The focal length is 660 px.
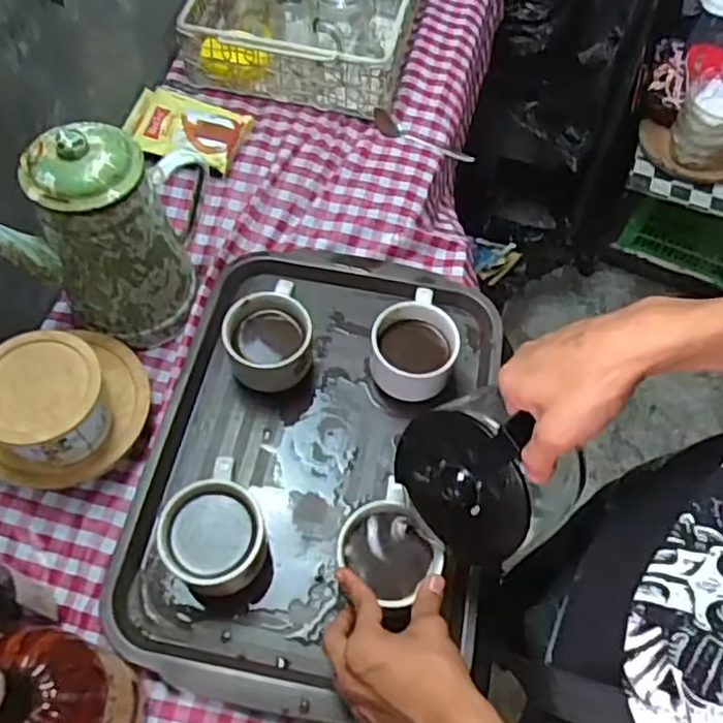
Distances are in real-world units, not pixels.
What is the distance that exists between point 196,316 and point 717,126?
3.201 ft

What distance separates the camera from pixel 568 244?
4.601 feet

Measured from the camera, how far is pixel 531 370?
0.404m

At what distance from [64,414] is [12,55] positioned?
30.1cm

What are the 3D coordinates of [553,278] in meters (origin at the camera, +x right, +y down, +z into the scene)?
(0.450, -0.195, 1.552)

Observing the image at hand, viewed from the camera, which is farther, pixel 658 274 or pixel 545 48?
pixel 658 274

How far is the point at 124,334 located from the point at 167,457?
0.421ft

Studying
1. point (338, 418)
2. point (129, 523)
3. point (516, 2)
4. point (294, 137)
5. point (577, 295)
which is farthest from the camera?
point (577, 295)

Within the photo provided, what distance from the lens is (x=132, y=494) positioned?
0.583 metres

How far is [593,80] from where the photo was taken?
1165 millimetres

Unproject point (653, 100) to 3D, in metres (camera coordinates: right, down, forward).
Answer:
(0.546, -0.488, 1.236)

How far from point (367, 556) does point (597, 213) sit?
109.1cm

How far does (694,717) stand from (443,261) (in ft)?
1.734

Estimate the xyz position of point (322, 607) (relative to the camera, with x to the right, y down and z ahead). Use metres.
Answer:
(-0.032, 0.204, 0.548)

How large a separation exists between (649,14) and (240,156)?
75.2 cm

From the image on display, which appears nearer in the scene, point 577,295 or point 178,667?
point 178,667

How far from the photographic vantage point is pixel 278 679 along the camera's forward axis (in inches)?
20.08

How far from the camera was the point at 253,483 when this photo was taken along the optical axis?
0.598 metres

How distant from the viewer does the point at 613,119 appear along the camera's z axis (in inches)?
48.12

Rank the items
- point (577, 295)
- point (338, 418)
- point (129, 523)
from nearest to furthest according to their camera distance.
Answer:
point (129, 523) < point (338, 418) < point (577, 295)

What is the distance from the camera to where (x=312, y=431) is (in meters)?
0.629

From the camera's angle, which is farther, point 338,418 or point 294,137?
point 294,137

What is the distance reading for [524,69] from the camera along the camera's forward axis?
1142mm
